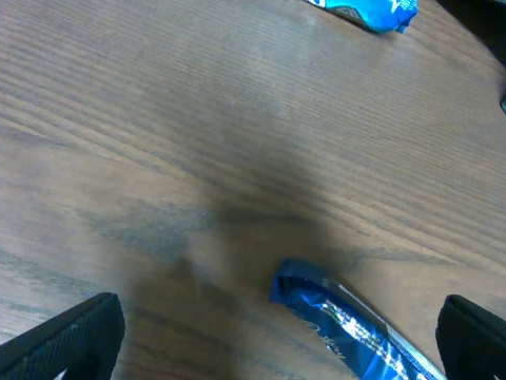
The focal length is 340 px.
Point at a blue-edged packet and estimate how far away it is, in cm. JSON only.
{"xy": [361, 338], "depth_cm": 17.2}
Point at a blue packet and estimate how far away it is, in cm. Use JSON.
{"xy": [382, 15], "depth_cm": 27.2}
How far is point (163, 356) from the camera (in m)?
0.169
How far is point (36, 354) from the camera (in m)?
0.064
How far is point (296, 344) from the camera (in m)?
0.186
